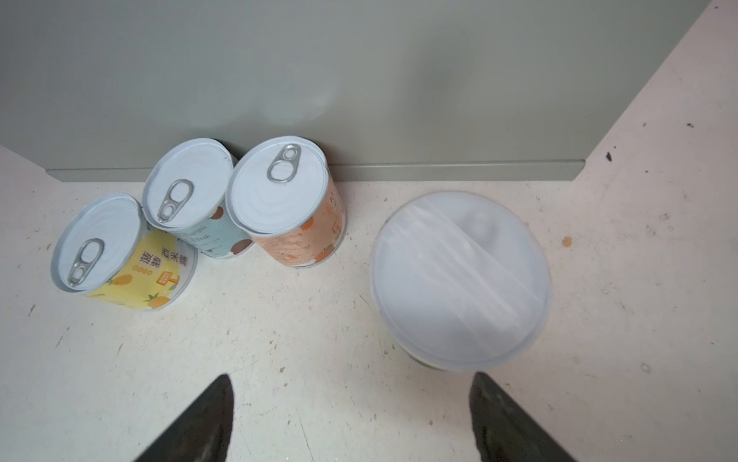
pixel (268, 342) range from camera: 21.5 cm.
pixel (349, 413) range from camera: 19.1 cm.
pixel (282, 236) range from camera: 18.3 cm.
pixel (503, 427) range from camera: 7.9 cm.
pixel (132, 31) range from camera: 14.9 cm.
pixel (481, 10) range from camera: 13.1 cm.
